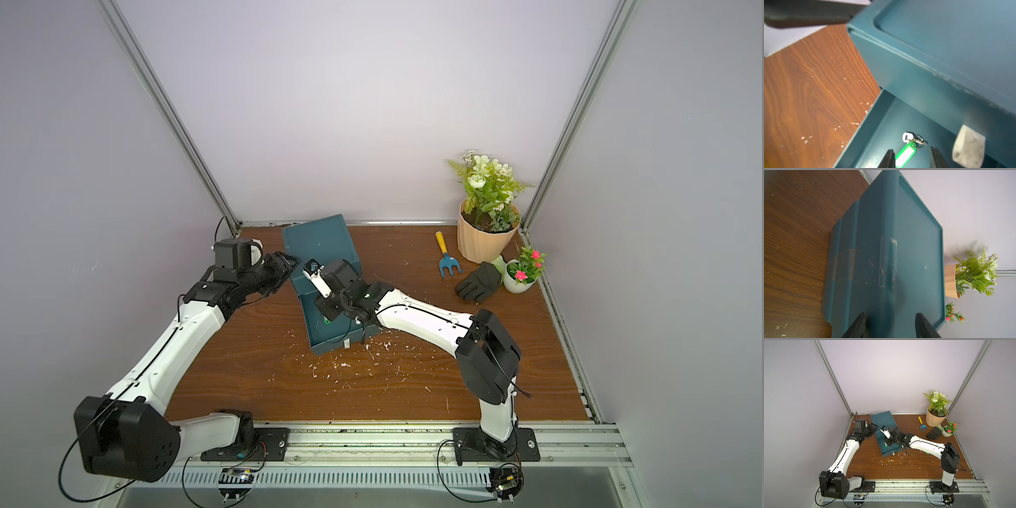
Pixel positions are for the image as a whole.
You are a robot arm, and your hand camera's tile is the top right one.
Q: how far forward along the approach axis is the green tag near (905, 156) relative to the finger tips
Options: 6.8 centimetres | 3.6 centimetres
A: 6.8 centimetres
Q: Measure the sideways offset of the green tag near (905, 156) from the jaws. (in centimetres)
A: Left by 0.1 centimetres
